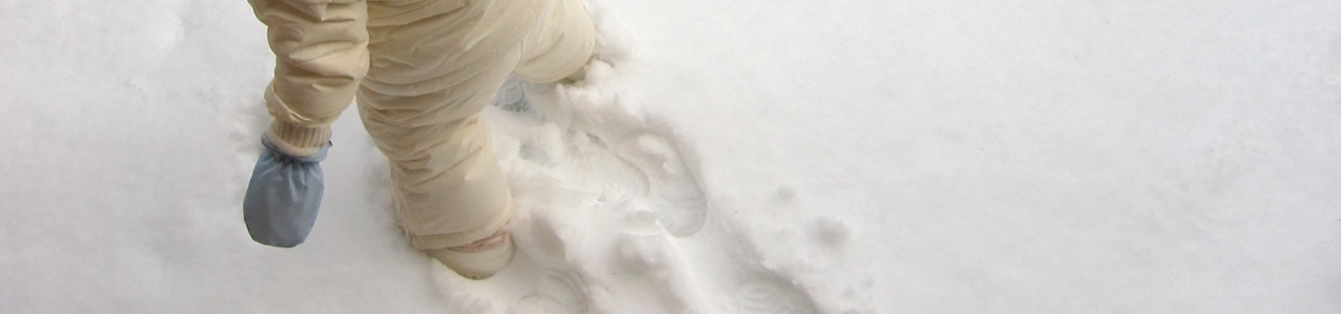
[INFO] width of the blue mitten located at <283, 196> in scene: 9 centimetres
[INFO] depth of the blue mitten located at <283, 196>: 172 centimetres
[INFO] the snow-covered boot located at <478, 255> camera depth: 221 centimetres
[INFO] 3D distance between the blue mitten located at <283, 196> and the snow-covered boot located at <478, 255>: 52 centimetres
